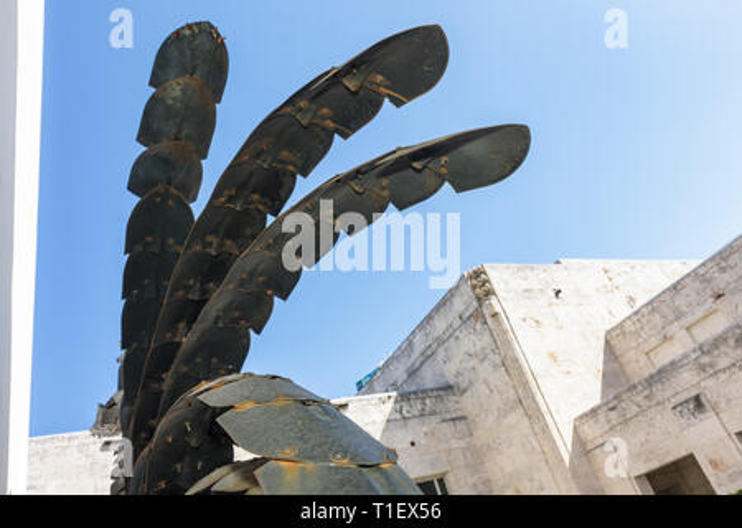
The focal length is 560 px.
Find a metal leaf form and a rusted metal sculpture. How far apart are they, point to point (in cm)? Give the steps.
Metal leaf form: at (165, 183), depth ≈ 332.2 cm
Rusted metal sculpture: at (249, 266), depth ≈ 266.4 cm
Difference in the image plane ≈ 80.6 cm
Depth difference = 332.2 - 266.4 = 65.8 cm
Distance = sqrt(difference in the image plane^2 + depth difference^2) = sqrt(80.6^2 + 65.8^2) = 104.0 cm
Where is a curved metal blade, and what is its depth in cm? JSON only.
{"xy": [286, 162], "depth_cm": 296.4}
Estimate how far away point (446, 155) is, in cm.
267.0
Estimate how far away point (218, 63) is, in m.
3.287
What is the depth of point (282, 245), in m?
2.670
